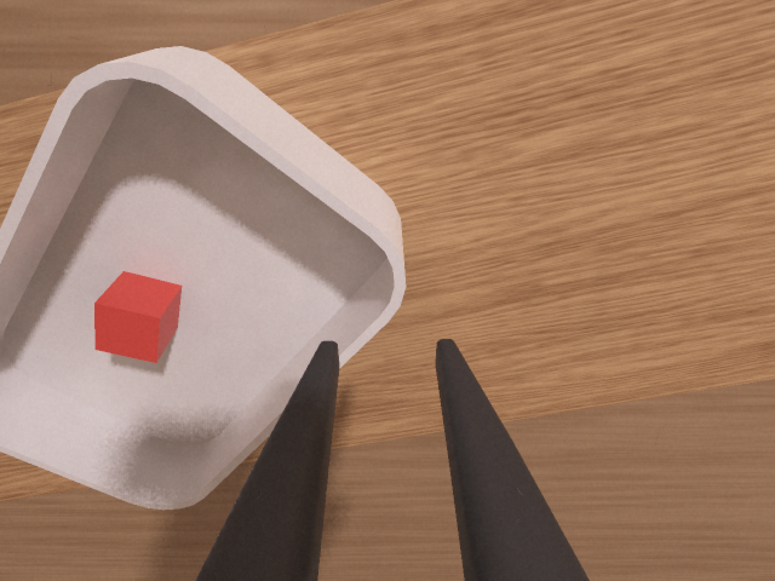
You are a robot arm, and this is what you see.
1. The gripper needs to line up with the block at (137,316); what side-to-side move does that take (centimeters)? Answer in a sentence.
That's 9.9 cm to the left.
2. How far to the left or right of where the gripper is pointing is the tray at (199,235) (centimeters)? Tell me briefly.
Should be 7.8 cm to the left.
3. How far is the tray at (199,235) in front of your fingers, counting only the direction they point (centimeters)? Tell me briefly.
Approx. 7.0 cm.
